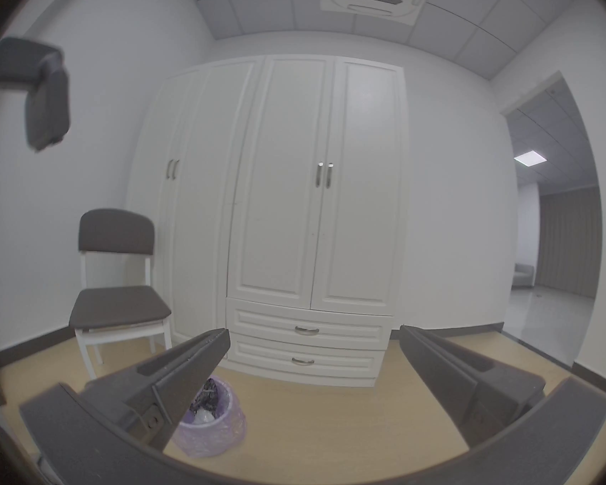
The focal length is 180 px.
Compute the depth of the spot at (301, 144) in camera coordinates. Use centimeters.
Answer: That's 77.3 cm.
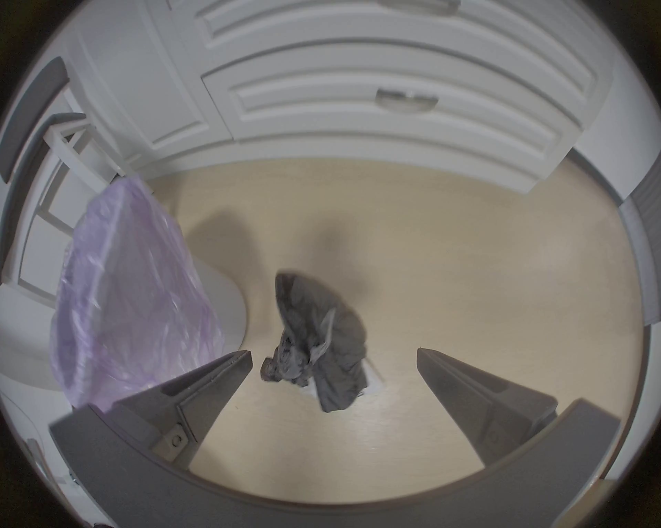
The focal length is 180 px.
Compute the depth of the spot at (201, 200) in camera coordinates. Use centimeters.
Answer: That's 40.5 cm.
